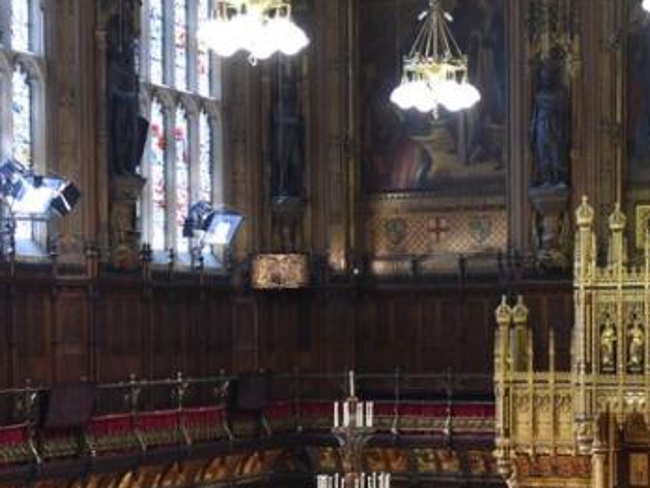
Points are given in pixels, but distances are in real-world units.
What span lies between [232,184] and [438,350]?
410 centimetres

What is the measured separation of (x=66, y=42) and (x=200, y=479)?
616cm

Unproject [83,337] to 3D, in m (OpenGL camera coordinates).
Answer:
(-3.16, -1.23, -21.18)

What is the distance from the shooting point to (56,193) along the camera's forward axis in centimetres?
1974

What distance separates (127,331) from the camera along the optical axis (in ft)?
72.5

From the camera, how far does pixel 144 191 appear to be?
23.1 m

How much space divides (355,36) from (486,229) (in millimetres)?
3756

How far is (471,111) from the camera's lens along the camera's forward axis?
986 inches

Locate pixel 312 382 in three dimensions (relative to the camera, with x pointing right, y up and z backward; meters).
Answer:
(-0.19, -2.15, -24.83)

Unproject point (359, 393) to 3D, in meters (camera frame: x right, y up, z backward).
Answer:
(0.54, -2.33, -24.87)

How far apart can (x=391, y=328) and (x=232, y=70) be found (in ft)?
15.4

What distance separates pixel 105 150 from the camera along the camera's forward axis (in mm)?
21882

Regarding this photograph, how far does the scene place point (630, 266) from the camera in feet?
77.2

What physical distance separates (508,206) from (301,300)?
363cm

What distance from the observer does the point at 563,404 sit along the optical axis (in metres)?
21.6

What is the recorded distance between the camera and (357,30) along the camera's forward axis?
84.6ft

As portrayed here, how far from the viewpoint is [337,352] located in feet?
82.7

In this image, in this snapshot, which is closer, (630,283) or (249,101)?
(630,283)

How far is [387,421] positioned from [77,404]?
5688 mm

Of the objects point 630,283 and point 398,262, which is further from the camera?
point 398,262
